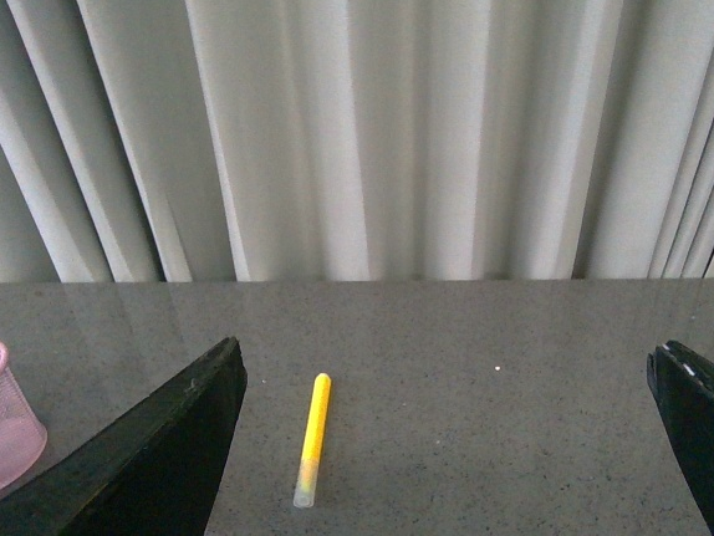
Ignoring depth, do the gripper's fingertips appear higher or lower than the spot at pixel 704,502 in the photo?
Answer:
higher
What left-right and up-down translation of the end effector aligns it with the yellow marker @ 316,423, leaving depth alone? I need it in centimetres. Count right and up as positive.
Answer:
-8.3, -29.4
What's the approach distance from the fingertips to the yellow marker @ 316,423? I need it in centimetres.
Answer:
22.9
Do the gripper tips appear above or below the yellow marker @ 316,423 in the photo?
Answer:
above
